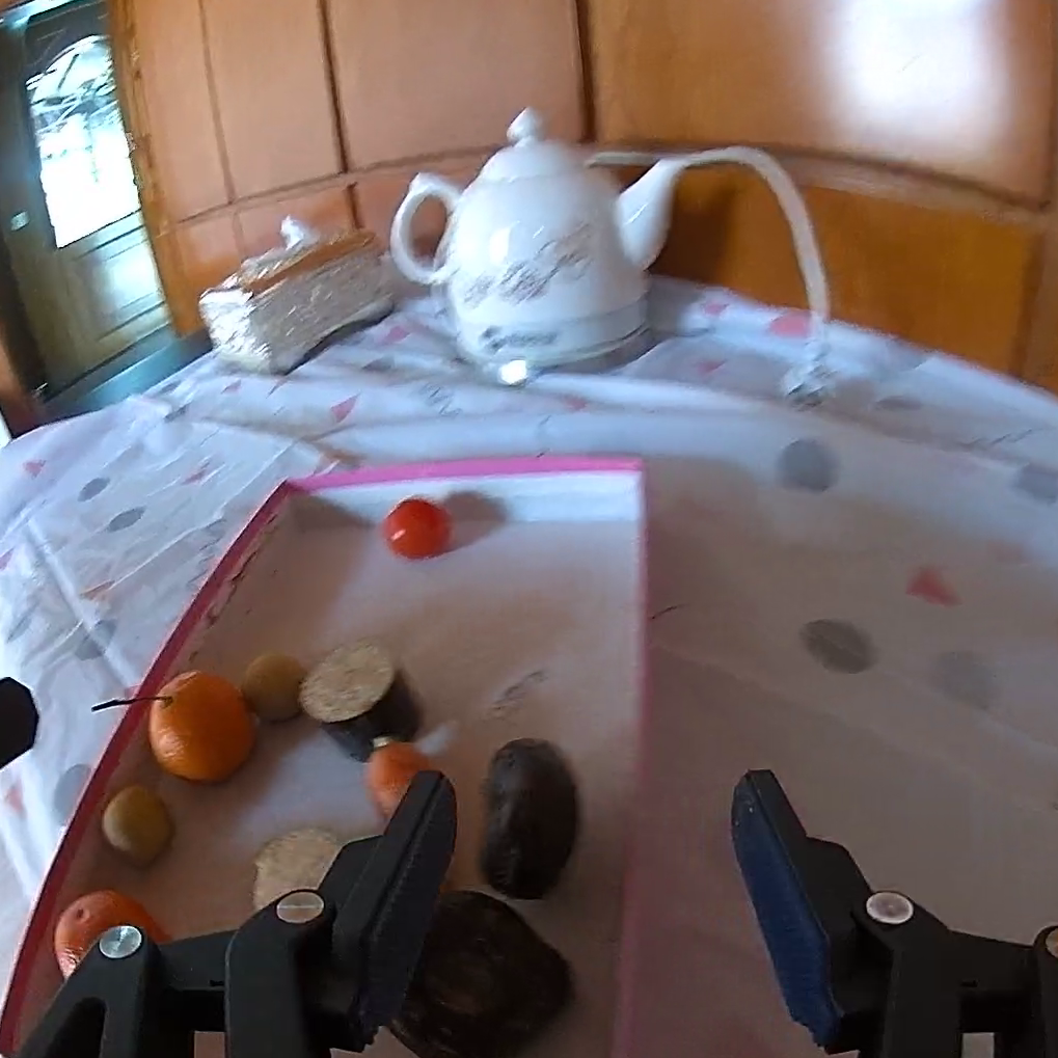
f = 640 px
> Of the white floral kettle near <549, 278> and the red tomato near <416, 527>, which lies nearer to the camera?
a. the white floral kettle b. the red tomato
b
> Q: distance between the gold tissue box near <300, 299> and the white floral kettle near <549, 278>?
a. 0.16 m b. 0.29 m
b
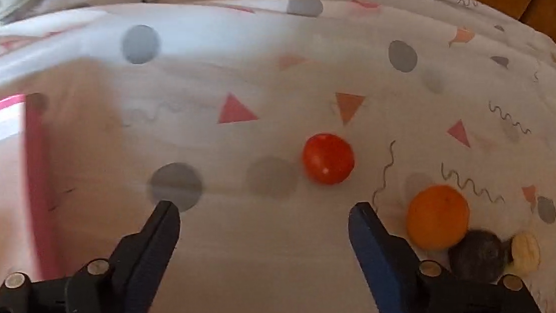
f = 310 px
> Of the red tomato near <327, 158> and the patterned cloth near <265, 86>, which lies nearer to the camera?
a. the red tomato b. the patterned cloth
a
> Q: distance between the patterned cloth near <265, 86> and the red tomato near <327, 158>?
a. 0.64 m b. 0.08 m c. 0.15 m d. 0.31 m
b
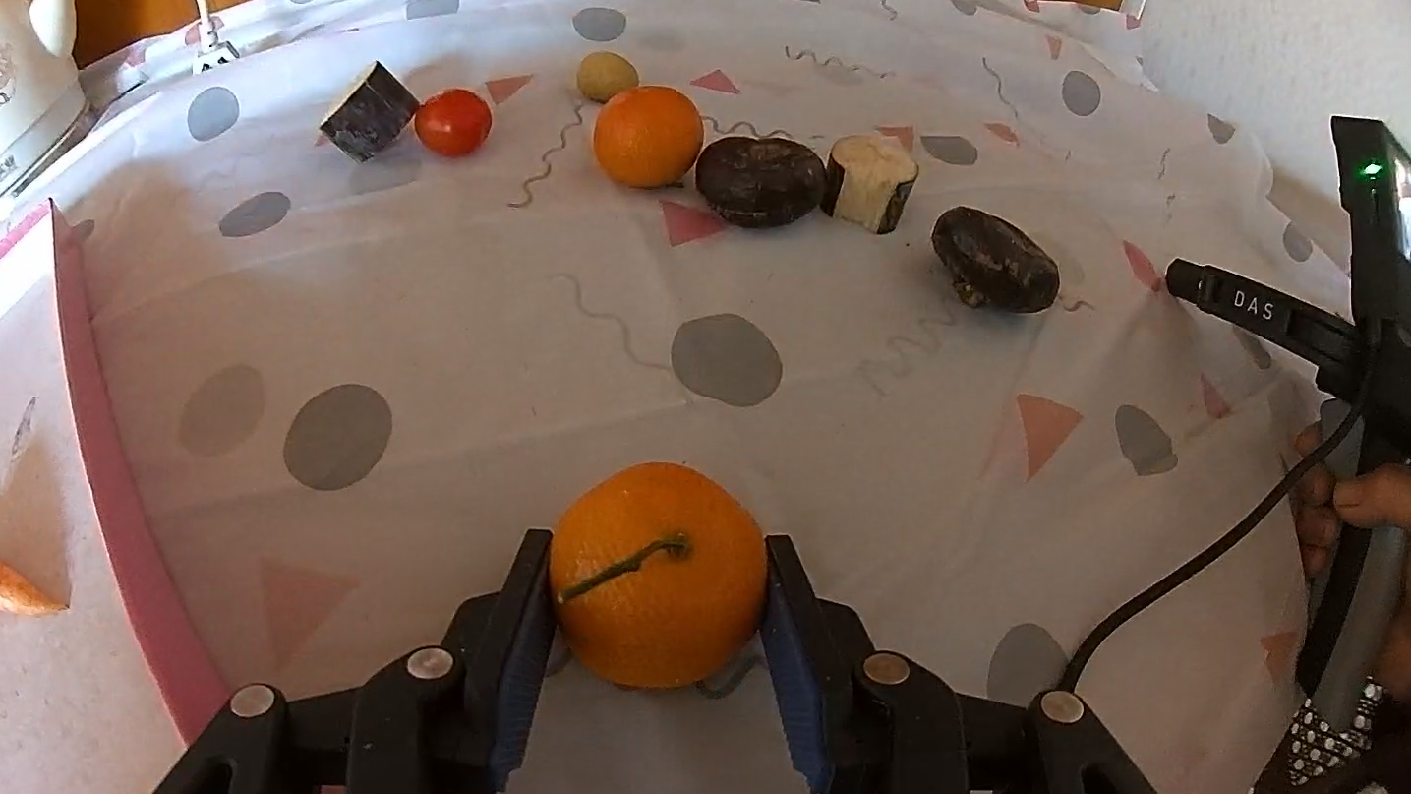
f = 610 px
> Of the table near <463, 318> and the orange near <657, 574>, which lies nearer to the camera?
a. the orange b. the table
a
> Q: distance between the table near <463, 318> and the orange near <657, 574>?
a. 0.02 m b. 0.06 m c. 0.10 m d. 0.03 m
c
